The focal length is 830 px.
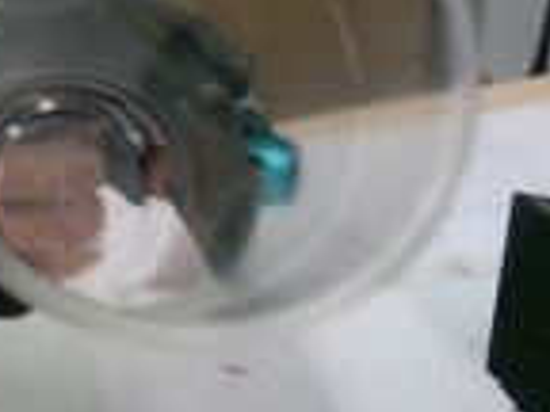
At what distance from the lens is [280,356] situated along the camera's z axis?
381mm

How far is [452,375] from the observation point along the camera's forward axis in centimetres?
37.3

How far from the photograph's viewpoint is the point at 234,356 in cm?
38.1

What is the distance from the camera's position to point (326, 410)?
35.1cm

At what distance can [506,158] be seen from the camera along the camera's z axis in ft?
1.87

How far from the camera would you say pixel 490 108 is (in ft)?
2.12

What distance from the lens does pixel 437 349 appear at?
1.277ft

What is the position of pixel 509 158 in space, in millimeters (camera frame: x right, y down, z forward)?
(142, -30, 570)

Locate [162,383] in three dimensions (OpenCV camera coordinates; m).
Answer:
(-0.050, 0.078, 0.363)

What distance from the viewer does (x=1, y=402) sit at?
350 mm

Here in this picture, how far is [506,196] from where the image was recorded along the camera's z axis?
20.57 inches
